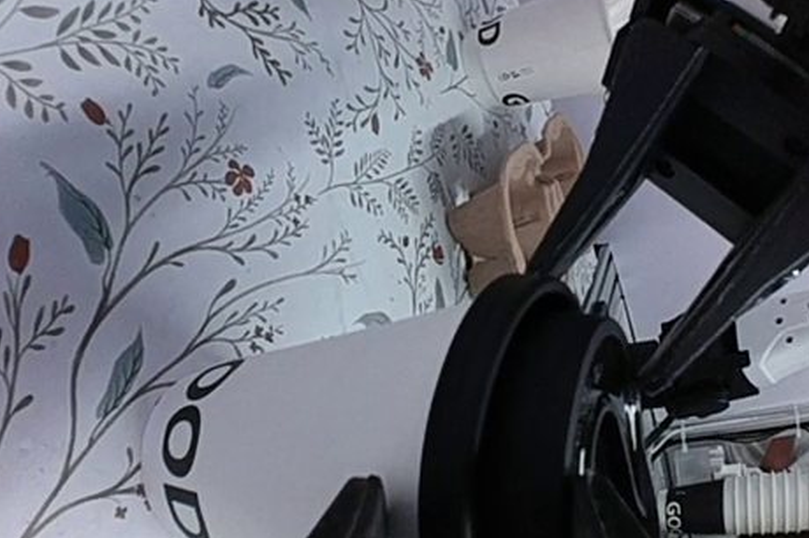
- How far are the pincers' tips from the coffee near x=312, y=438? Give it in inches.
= 1.3
